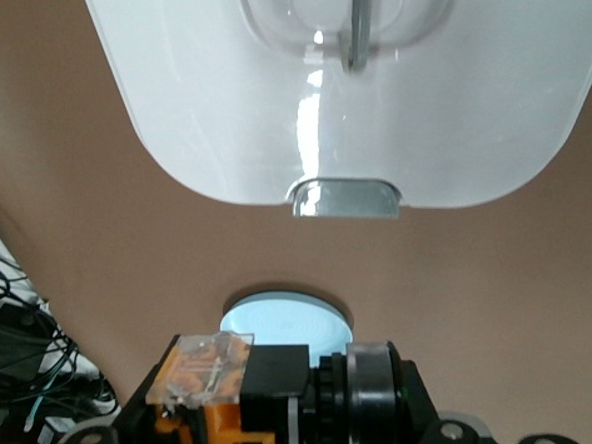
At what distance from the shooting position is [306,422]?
4.63 inches

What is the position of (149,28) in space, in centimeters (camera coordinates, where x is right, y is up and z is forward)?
(-6.8, 9.0, 22.4)

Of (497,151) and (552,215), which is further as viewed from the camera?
(552,215)

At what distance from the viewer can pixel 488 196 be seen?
28.3 cm

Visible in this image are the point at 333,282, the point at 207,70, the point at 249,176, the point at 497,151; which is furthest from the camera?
the point at 333,282

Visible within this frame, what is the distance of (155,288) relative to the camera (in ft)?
2.175

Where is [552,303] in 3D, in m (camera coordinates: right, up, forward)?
(0.326, -0.104, 0.604)

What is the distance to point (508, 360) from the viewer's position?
0.721 metres

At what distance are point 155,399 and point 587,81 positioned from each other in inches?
9.11

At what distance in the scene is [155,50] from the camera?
0.232m

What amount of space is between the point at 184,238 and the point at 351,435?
0.482 metres

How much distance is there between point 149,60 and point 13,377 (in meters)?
0.815

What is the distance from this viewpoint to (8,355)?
0.808m

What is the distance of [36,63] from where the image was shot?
420 mm

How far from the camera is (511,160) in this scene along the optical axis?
10.33 inches

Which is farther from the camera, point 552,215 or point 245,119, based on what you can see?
point 552,215

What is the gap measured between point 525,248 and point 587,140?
153 mm

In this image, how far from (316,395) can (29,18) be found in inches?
15.90

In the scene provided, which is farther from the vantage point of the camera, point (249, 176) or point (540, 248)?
point (540, 248)

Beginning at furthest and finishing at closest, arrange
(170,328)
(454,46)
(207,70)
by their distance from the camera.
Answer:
(170,328) → (207,70) → (454,46)

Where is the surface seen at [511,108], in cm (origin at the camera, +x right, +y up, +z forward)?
(10.9, 5.8, 23.8)

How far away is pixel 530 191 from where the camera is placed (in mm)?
473

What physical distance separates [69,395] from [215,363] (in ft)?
2.954
